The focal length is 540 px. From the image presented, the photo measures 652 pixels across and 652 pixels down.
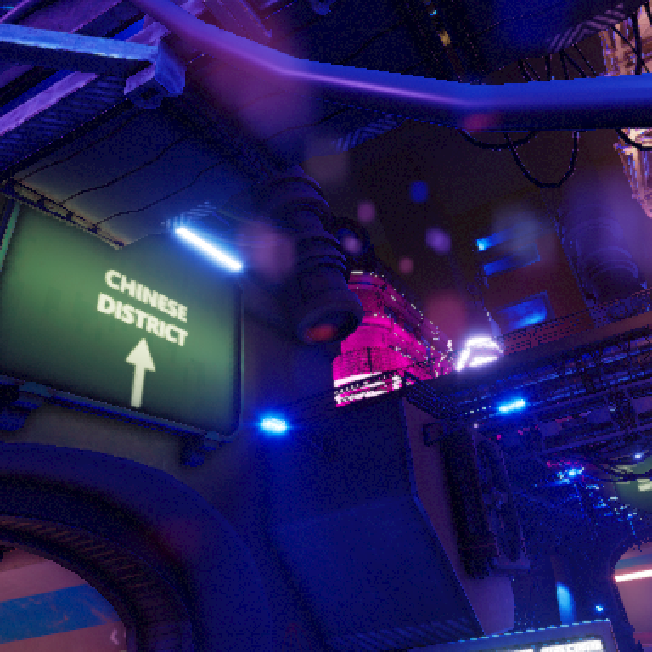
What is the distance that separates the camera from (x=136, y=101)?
2821mm

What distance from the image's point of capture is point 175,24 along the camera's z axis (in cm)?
253

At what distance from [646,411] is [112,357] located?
25.7 metres

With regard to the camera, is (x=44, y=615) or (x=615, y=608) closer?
(x=44, y=615)

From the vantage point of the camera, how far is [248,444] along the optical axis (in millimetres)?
18156

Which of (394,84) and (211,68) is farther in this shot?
(211,68)

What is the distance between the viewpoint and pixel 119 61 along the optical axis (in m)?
2.74

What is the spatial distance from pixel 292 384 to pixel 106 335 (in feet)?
28.9

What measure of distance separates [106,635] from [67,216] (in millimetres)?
14607

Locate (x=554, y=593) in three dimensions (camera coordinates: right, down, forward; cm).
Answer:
(2373, 2689, 5812)

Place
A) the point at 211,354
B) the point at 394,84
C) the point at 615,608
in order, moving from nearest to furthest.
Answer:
the point at 394,84 → the point at 211,354 → the point at 615,608

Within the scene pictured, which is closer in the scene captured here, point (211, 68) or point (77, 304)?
point (211, 68)

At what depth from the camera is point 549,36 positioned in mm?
8115

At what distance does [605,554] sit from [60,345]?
60.2m

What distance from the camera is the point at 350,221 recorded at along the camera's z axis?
5725 centimetres

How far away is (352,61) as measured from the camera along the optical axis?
27.9 ft

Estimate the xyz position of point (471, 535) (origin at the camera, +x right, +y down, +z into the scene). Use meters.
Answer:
(4.42, 6.10, 16.92)

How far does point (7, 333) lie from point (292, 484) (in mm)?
9295

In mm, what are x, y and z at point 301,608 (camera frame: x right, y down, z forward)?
(-579, 8345, 18180)

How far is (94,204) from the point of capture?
37.4 feet

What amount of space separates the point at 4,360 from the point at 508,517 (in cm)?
1656

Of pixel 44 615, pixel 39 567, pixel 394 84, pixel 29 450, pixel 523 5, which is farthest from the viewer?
pixel 44 615

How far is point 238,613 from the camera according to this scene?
17423 mm
